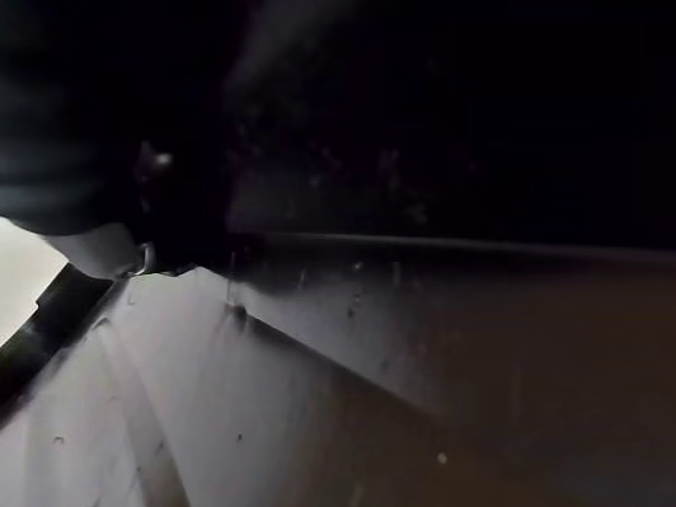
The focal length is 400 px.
Let me know whether pixel 278,381 is farther from the camera than 0.05m.
Answer:
yes
Pixel 169,353 — depth?
Answer:
Pixel 169,353 sits about 0.104m away.
Taking depth into account, what's the distance between pixel 278,381 and pixel 561,323?
Answer:
About 0.047m.
